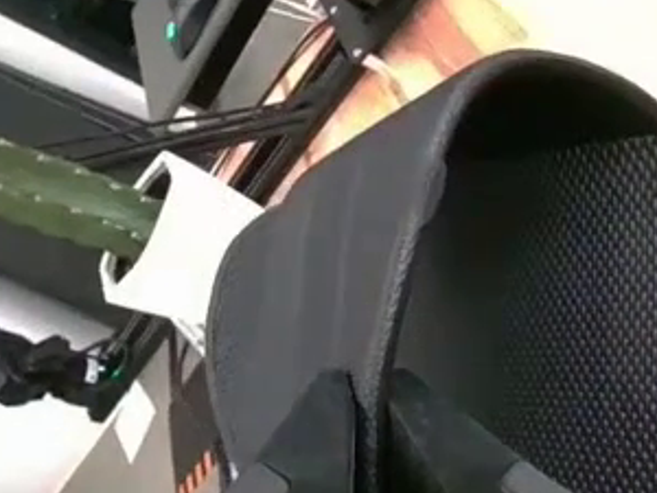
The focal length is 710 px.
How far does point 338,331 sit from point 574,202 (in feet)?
0.207

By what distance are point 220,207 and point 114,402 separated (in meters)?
0.434

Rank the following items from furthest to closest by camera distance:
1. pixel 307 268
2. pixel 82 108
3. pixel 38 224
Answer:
1. pixel 82 108
2. pixel 38 224
3. pixel 307 268

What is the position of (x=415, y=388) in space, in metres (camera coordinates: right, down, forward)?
(0.012, 0.019, 0.096)

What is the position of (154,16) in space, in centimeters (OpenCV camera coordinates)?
(-31.6, -41.5, 129.3)

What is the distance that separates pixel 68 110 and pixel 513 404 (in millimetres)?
3544

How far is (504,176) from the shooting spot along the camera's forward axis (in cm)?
15.3

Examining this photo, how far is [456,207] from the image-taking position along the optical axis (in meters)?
0.158

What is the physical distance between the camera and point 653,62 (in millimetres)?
410

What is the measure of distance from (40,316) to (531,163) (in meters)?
3.399

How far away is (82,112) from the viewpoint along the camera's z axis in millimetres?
3409

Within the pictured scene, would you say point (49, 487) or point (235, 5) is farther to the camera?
point (49, 487)

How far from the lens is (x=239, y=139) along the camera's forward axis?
0.717 m

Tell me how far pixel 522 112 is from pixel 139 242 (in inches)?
20.32

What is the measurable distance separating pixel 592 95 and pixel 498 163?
0.024m

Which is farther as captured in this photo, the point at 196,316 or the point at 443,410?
the point at 196,316

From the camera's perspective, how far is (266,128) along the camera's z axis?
2.359ft

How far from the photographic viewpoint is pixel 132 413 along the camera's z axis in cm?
332.4

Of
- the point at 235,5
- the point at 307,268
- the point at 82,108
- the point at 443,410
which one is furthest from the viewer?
the point at 82,108

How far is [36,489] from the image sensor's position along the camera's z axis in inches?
142.93

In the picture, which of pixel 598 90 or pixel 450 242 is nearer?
pixel 598 90

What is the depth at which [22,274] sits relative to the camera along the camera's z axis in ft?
10.287

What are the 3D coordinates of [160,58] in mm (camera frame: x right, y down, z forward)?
(-263, -294, 1119)
